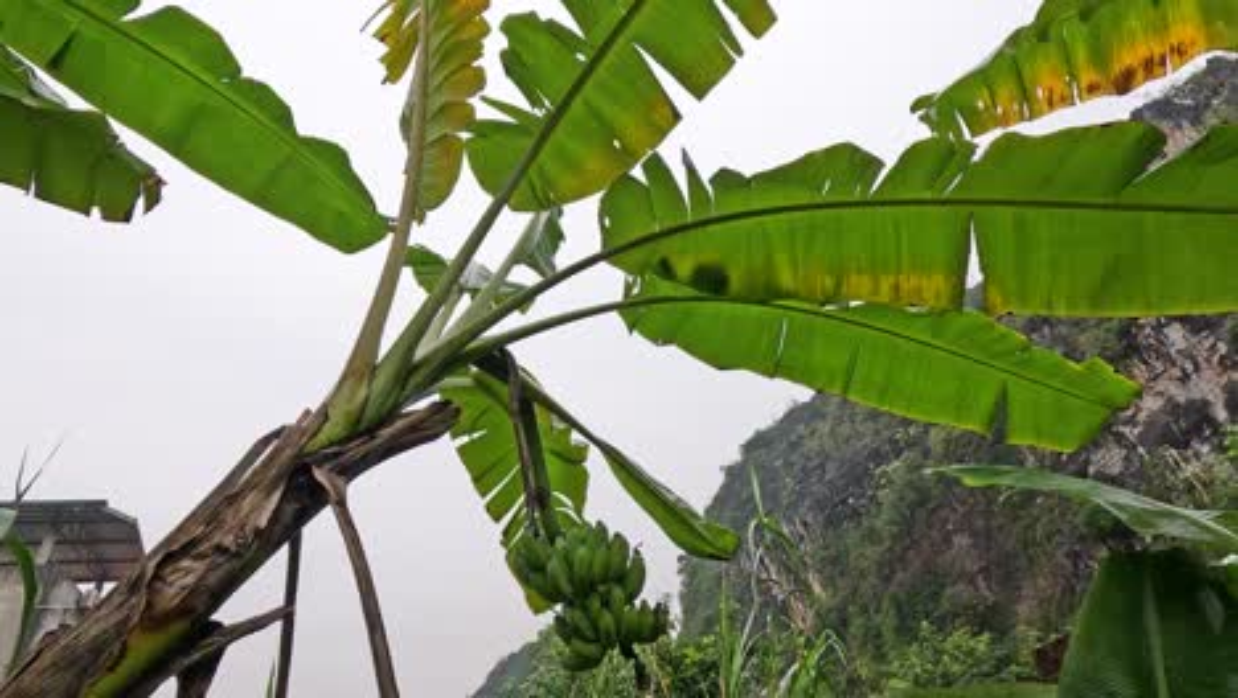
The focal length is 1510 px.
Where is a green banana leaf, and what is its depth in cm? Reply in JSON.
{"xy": [892, 363], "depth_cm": 478.3}
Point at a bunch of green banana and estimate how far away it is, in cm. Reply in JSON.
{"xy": [591, 590], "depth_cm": 366.5}
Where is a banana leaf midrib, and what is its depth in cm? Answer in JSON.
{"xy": [781, 308], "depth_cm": 471.3}
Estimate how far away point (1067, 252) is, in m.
4.222
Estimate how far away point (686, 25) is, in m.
4.304
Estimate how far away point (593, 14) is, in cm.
434.5
